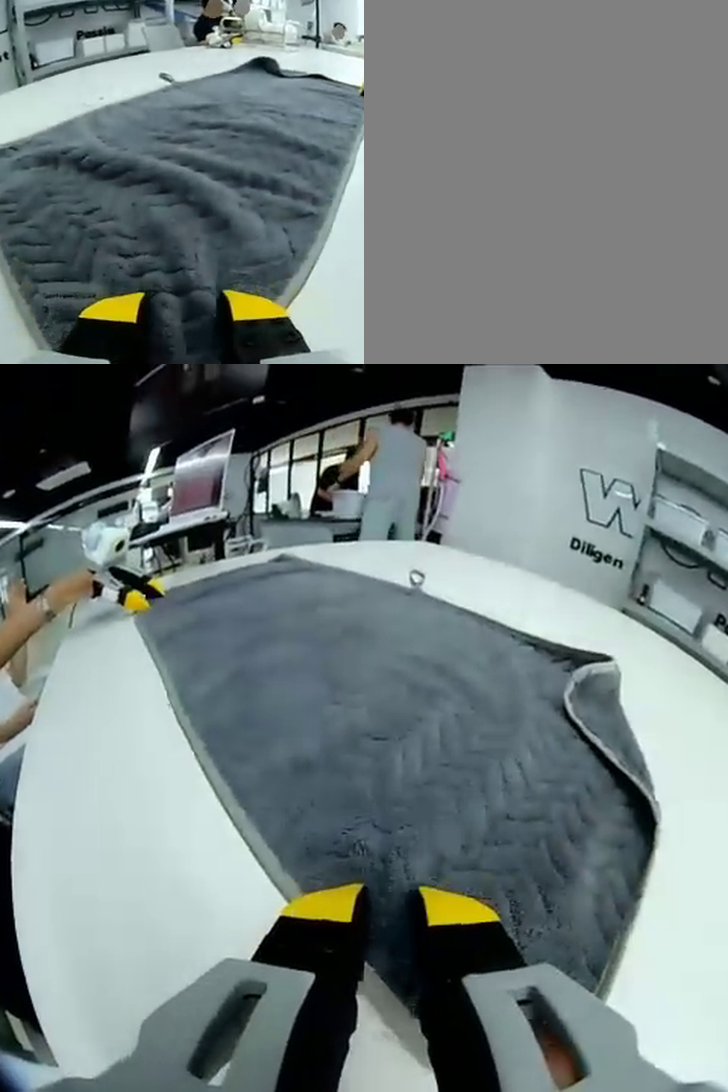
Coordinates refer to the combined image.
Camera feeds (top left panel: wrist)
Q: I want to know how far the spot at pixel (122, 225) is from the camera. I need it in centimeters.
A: About 16.7 centimeters.
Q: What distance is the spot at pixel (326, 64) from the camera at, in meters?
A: I'd say 0.863 meters.
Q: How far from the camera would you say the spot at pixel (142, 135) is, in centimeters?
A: Roughly 28.2 centimeters from the viewpoint.
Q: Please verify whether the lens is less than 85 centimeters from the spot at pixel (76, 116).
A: yep
